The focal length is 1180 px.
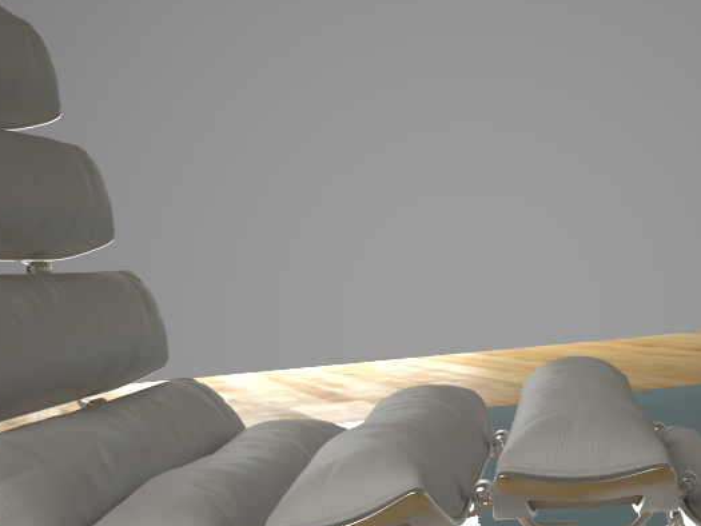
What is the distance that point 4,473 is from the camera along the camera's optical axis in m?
0.88

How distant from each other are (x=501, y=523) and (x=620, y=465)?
4.97 feet

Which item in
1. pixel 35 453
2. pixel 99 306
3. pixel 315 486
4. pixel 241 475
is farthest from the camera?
pixel 99 306

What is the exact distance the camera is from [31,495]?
0.88m

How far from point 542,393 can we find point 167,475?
307mm

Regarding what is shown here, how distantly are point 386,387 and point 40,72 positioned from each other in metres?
3.90

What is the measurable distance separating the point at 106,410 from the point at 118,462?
4.5 inches

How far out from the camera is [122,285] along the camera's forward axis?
1282mm

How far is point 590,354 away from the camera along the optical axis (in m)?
6.13

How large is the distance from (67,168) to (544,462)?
0.68m

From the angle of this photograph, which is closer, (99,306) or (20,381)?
(20,381)

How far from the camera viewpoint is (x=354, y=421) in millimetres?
4054

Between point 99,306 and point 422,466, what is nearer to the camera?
point 422,466

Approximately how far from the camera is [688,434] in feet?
4.11

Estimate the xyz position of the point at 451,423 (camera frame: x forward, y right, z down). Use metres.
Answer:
(1.08, 0.09, 0.15)

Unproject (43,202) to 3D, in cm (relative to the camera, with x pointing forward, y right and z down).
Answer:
(120, -30, -6)

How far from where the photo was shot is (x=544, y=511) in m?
2.33

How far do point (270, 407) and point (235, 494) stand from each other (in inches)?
149

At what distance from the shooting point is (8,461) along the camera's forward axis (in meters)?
0.89

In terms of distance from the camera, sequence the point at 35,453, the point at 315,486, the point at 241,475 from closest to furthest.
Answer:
1. the point at 315,486
2. the point at 35,453
3. the point at 241,475

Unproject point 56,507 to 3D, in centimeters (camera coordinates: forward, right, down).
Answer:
(89, -21, 18)

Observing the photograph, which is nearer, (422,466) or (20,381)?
(422,466)

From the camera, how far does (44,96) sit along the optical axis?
137 centimetres
